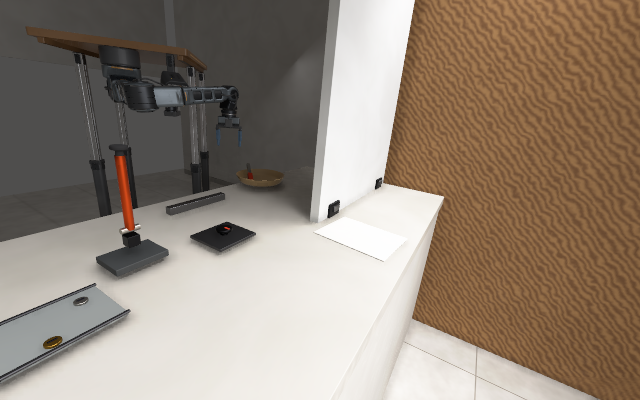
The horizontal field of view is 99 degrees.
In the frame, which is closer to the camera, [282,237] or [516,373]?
[282,237]

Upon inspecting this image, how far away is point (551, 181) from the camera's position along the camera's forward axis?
55.62 inches

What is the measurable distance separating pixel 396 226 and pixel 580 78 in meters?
1.12

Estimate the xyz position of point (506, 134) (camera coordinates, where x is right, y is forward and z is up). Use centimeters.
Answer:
(98.8, 146.1, 34.7)

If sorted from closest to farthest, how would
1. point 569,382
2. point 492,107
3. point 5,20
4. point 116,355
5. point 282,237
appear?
point 116,355 < point 282,237 < point 492,107 < point 569,382 < point 5,20

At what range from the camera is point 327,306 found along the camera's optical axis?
2.129 feet

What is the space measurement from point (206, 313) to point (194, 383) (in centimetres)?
16.0

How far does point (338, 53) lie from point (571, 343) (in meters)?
1.96

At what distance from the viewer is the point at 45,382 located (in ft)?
1.40

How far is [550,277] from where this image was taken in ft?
4.96

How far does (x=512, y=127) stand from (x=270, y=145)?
117.73 inches

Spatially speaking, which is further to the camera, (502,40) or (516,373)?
(516,373)

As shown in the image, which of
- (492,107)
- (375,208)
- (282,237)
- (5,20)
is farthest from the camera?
(5,20)

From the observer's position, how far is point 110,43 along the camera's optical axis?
3.782 ft

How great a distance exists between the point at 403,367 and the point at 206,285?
4.681ft

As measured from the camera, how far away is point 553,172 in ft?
4.59

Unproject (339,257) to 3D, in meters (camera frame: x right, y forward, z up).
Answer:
(0.061, 0.865, -0.180)

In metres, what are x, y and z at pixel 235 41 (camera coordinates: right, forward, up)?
(-1.149, 3.750, 2.155)

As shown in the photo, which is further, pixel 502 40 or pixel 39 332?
pixel 502 40

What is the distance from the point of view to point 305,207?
1.25 meters

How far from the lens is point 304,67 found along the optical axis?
3327mm

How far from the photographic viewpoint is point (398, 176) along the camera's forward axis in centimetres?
180.2

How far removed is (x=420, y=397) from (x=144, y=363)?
58.48 inches
